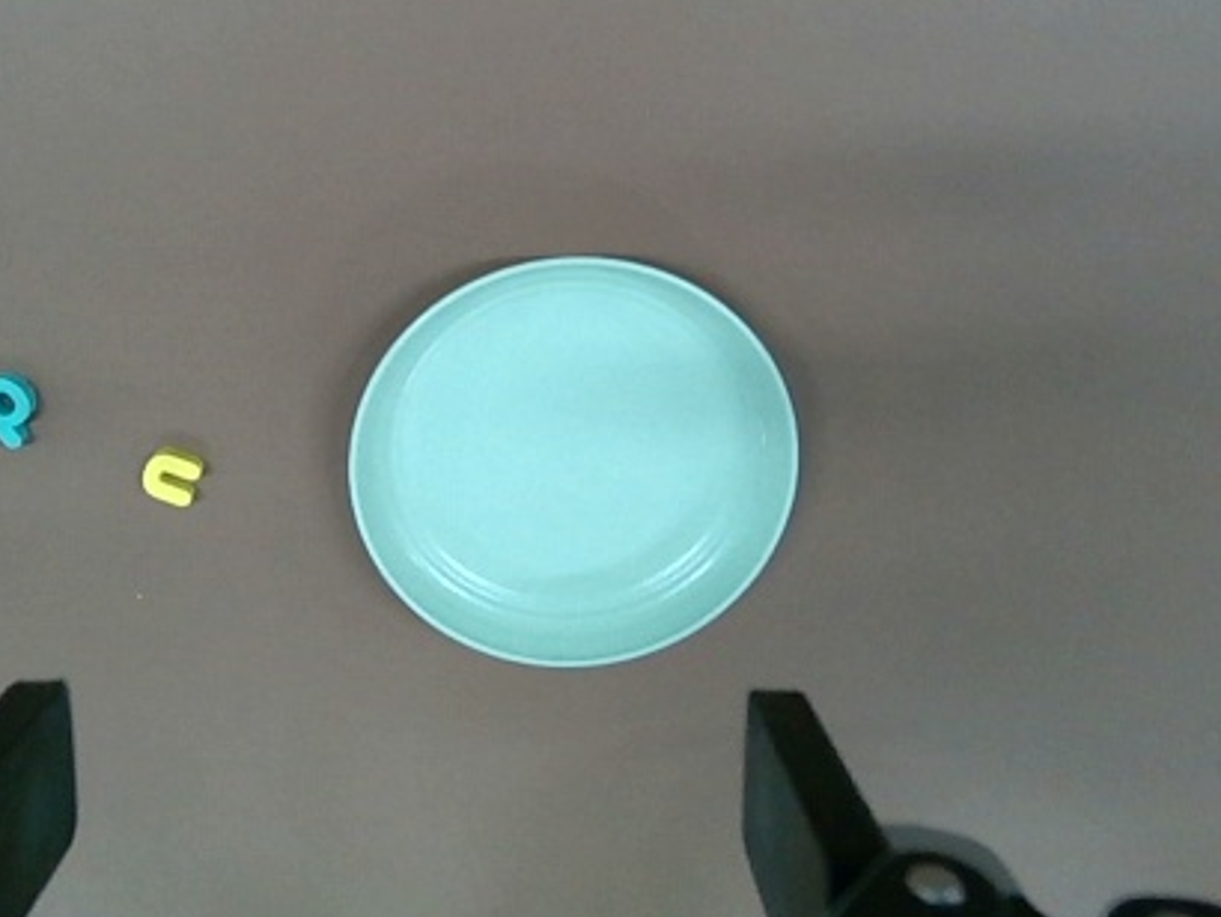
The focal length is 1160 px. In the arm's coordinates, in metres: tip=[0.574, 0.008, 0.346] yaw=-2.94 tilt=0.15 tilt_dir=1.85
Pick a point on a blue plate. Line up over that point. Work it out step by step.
Blue plate: at (579, 433)
Going straight down, the gripper lands at: (453, 222)
Error right in the image: about 0.055 m
Error up in the image: about -0.098 m
Image right, in the arm's axes = (cos(yaw), sin(yaw)) = (cos(-2.94), sin(-2.94)) = (-0.980, -0.200)
Image up, in the arm's axes = (-sin(yaw), cos(yaw)) = (0.200, -0.980)
Move = error right * image right + error up * image up = 0.055 * (-0.980, -0.200) + (-0.098) * (0.200, -0.980) = (-0.073, 0.085) m
Goal = tip + move = (0.574, 0.008) + (-0.073, 0.085) = (0.501, 0.093) m
Distance to move = sqrt((-0.073)^2 + 0.085^2) = 0.112 m
Lined up to begin with (within 0.02 m)? 0.112 >= 0.02, so no
